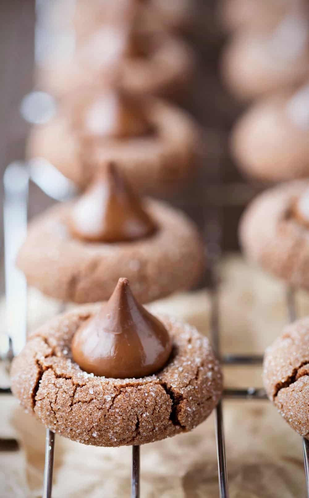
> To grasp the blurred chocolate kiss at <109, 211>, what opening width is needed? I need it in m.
Width-wise, the blurred chocolate kiss at <109, 211> comes in at 0.022 meters.
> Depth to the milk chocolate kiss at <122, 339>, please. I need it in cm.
The camera is separated from the milk chocolate kiss at <122, 339> by 19.7 centimeters.
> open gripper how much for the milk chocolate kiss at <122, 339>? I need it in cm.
The true width of the milk chocolate kiss at <122, 339> is 2.1 centimeters.
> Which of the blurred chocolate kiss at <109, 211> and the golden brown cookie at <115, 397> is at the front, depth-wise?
Depth-wise, of the blurred chocolate kiss at <109, 211> and the golden brown cookie at <115, 397>, the nearer is the golden brown cookie.
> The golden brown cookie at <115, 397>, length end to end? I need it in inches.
Based on the photo, the length of the golden brown cookie at <115, 397> is estimated at 1.8 inches.
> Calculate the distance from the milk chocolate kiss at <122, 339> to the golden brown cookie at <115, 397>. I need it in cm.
The estimated distance from the golden brown cookie at <115, 397> to the milk chocolate kiss at <122, 339> is 1.3 centimeters.
